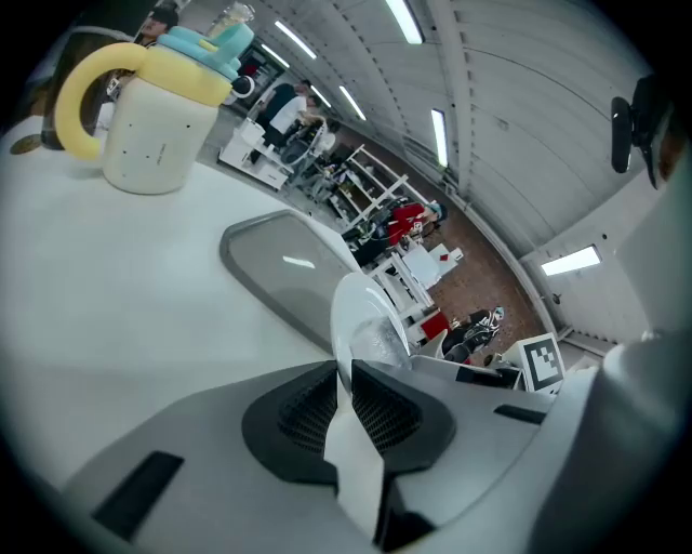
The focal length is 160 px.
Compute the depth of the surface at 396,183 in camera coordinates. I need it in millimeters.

3513mm.

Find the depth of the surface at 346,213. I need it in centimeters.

420.3cm.

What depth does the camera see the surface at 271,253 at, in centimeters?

21.3cm.

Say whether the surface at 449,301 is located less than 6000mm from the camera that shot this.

Yes.

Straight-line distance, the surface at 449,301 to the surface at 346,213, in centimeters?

332.8cm.

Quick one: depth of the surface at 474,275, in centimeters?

304.3cm.

